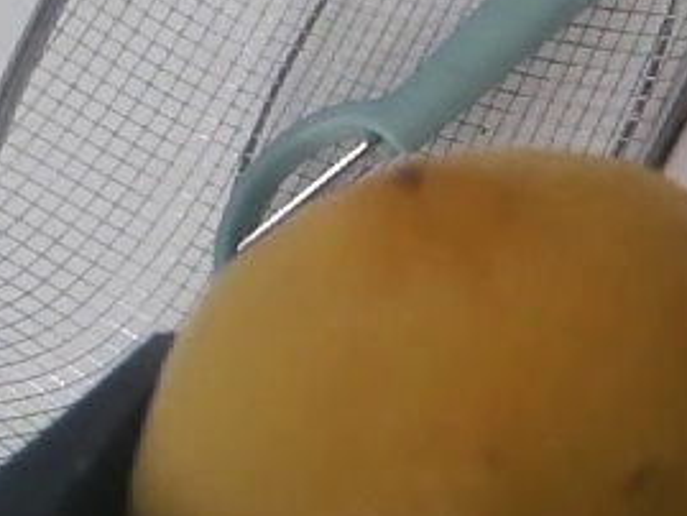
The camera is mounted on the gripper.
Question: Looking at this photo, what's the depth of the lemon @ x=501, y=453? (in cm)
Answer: 8.4 centimetres.

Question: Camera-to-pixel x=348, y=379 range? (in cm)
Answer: 8.9 centimetres.

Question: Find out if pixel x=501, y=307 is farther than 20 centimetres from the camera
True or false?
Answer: False.

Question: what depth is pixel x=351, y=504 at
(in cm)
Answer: 8.6 centimetres.

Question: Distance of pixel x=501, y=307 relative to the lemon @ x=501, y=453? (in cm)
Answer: 1.0 centimetres.

